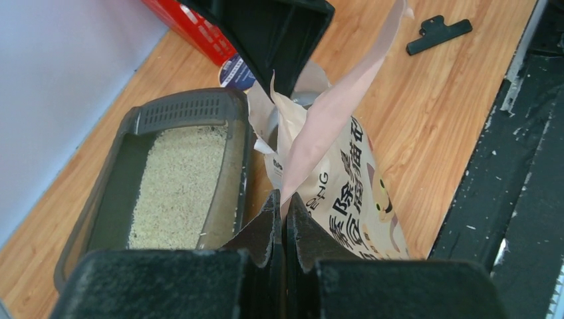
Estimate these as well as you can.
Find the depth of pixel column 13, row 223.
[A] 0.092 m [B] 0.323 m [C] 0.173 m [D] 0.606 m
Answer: [D]
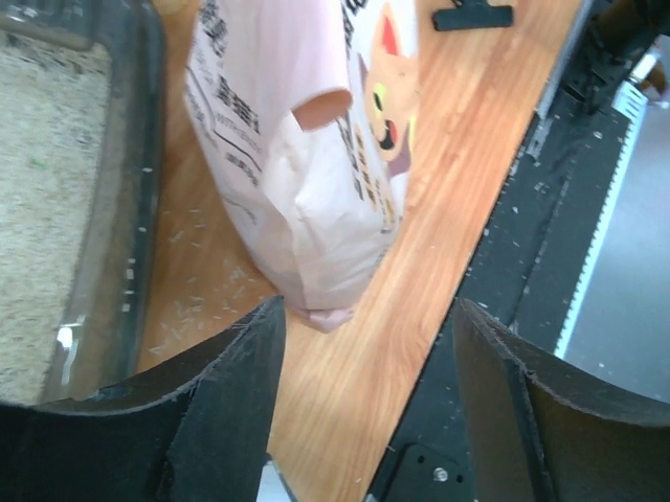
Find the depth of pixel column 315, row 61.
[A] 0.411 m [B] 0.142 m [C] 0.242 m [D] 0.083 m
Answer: [B]
